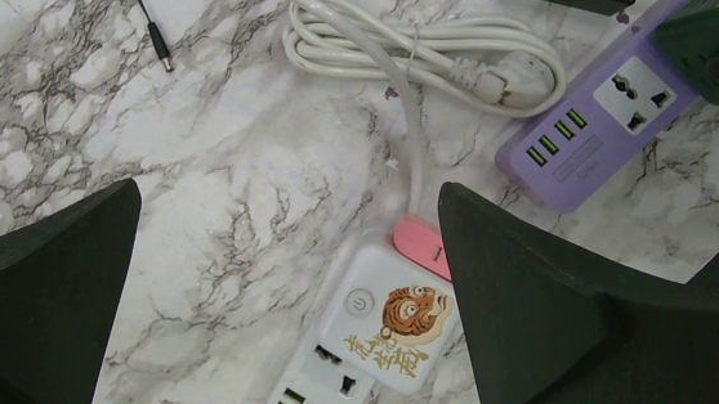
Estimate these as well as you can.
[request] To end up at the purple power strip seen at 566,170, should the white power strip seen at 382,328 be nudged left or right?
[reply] right
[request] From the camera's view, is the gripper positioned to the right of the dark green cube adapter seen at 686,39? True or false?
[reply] false
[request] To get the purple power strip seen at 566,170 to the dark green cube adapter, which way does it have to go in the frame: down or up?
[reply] up
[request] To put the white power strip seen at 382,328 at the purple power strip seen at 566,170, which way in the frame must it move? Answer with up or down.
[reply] up
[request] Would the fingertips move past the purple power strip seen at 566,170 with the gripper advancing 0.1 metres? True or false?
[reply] true
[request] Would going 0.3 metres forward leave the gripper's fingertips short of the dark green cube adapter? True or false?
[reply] false
